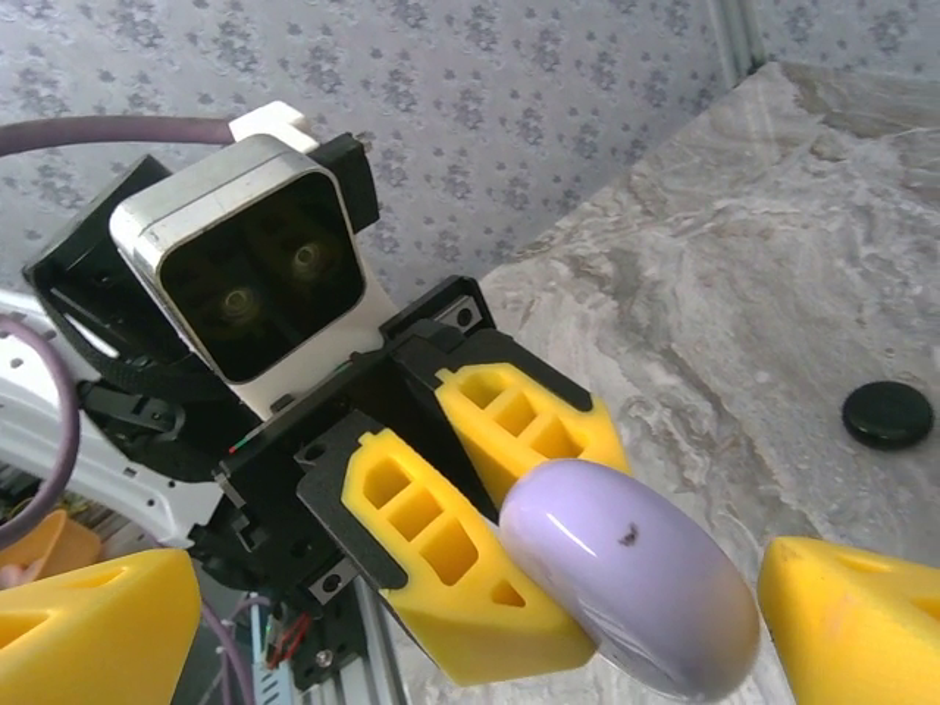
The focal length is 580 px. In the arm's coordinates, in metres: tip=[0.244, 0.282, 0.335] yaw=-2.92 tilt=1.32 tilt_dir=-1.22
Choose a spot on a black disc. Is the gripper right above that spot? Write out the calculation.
Black disc: at (887, 414)
Where the gripper would land: (532, 619)
Error right in the image ≈ 0.149 m
Error up in the image ≈ 0.196 m
Image right, in the arm's axes = (cos(yaw), sin(yaw)) = (cos(-2.92), sin(-2.92)) = (-0.976, -0.220)
Image up, in the arm's axes = (-sin(yaw), cos(yaw)) = (0.220, -0.976)
Move = error right · image right + error up · image up = 0.149 · (-0.976, -0.220) + 0.196 · (0.220, -0.976) = (-0.102, -0.224) m
New position = tip + move = (0.244, 0.282) + (-0.102, -0.224) = (0.142, 0.058) m
Distance to move = √((-0.102)² + (-0.224)²) = 0.246 m
Lined up (within 0.02 m)? 0.246 ≥ 0.02, so no
